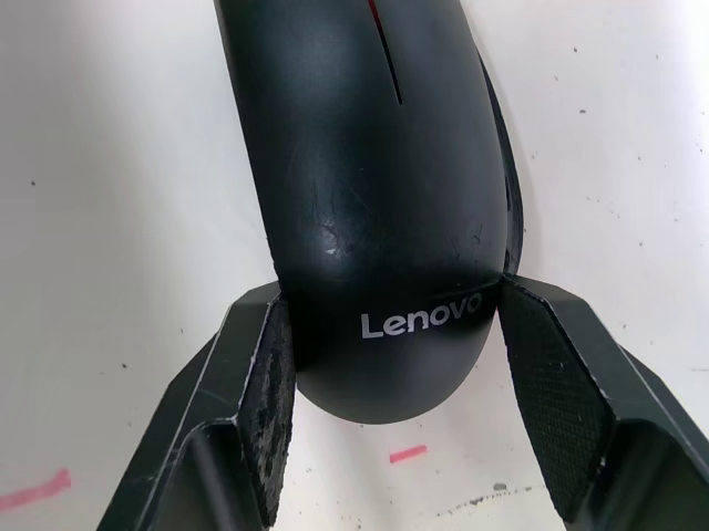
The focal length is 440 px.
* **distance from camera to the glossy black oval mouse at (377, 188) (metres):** 0.081
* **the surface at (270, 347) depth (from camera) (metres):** 0.072
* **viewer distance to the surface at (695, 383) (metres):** 0.133
